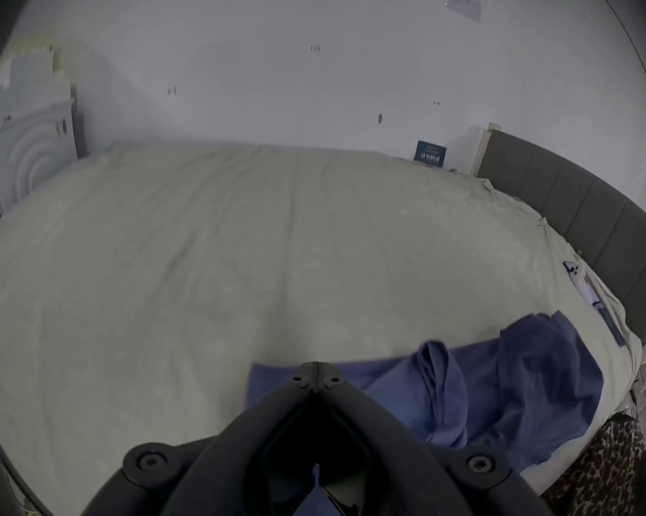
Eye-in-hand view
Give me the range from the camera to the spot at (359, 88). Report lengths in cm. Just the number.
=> 88.6
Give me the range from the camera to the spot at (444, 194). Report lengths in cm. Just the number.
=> 67.2
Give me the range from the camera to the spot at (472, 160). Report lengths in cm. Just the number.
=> 110.9
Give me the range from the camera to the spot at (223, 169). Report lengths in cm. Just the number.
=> 56.6
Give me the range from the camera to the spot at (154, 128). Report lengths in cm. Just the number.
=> 86.4
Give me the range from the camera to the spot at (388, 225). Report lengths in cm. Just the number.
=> 43.9
